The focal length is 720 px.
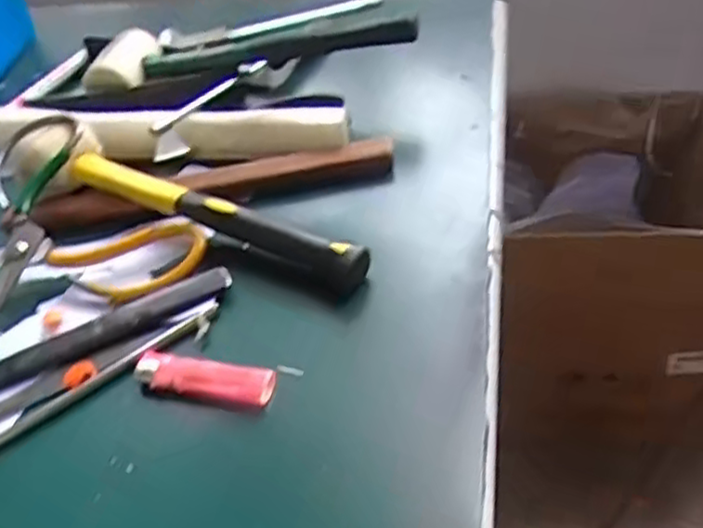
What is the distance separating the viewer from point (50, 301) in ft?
1.50

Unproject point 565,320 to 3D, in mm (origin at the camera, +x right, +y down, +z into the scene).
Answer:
(311, 82, 1052)

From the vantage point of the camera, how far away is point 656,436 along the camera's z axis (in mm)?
1139

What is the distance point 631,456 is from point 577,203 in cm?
47.9

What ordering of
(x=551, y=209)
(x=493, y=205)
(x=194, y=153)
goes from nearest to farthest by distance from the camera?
(x=493, y=205)
(x=194, y=153)
(x=551, y=209)

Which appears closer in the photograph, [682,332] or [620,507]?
[682,332]

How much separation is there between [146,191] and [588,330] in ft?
2.47

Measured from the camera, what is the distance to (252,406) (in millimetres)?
377

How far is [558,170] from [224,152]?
0.86 metres

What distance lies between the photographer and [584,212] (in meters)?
0.92

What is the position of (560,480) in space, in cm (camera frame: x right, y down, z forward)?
(33.5, 34.7, 116.0)

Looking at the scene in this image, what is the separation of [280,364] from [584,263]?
2.242 ft

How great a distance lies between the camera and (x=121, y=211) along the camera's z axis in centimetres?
51.2

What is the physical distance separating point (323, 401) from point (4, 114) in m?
0.40

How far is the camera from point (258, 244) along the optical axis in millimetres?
468

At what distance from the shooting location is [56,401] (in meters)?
0.40

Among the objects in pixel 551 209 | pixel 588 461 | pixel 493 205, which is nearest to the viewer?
pixel 493 205

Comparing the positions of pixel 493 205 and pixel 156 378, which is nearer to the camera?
pixel 156 378

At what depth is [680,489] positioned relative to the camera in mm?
1157

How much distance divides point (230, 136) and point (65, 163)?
12.2cm

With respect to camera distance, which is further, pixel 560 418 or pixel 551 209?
pixel 560 418

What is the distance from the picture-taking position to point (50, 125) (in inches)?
20.72

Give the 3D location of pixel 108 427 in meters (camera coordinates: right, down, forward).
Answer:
(-0.128, 0.086, 0.381)
